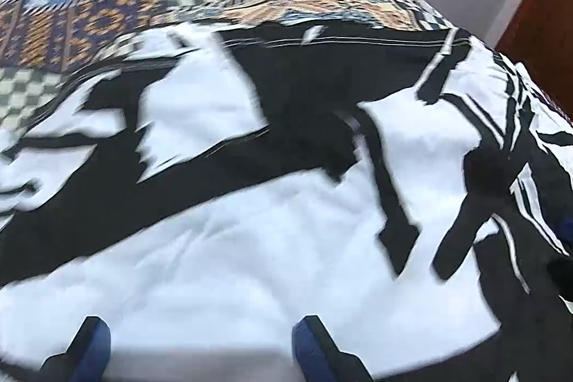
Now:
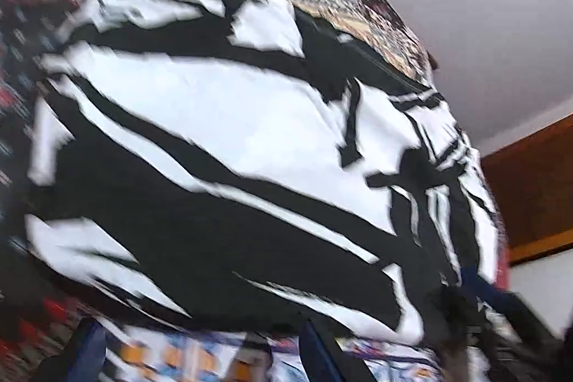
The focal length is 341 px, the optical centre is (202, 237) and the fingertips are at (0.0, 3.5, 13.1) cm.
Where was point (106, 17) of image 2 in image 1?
out of view
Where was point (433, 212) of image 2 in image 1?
[525, 210]
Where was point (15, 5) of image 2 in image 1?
out of view
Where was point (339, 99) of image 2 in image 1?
[353, 162]
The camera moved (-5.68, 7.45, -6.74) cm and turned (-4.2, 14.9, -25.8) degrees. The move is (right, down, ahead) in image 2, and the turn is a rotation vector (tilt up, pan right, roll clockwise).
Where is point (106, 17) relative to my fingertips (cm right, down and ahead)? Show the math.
In image 1: out of view, so can't triangulate
Depth by eye ≈ 18.3 cm
Right of the camera ≈ -6.3 cm
Down from the camera ≈ -14.4 cm
From the fingertips = (right, down, depth) − fingertips = (-6.3, -14.4, 18.3) − (0.0, 3.5, 13.1) = (-6.3, -17.9, 5.2) cm
Between the fingers? no
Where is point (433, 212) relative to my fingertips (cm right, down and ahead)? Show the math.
In image 1: (525, 210)
Lens distortion: too large to triangulate
Depth by eye ≈ 24.7 cm
Right of the camera ≈ 20.2 cm
Down from the camera ≈ -2.1 cm
From the fingertips = (right, down, depth) − fingertips = (20.2, -2.1, 24.7) − (0.0, 3.5, 13.1) = (20.2, -5.6, 11.6) cm
Between the fingers? no
